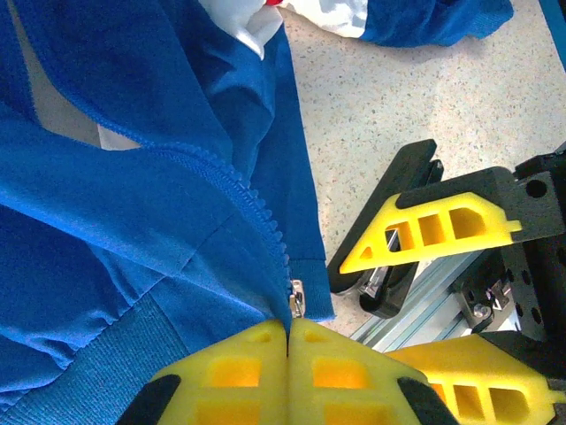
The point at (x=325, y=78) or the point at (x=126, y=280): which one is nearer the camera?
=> Looks like the point at (x=126, y=280).
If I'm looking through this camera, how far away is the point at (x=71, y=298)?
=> I'd estimate 6.6 inches.
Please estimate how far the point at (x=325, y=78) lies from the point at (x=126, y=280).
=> Best guess: 8.8 inches.
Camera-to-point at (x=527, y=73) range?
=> It's roughly 16.8 inches from the lens.
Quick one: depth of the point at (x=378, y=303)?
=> 10.6 inches from the camera.
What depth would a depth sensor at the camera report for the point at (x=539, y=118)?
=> Maybe 16.9 inches.
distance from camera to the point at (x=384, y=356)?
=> Looks like 2.8 inches.
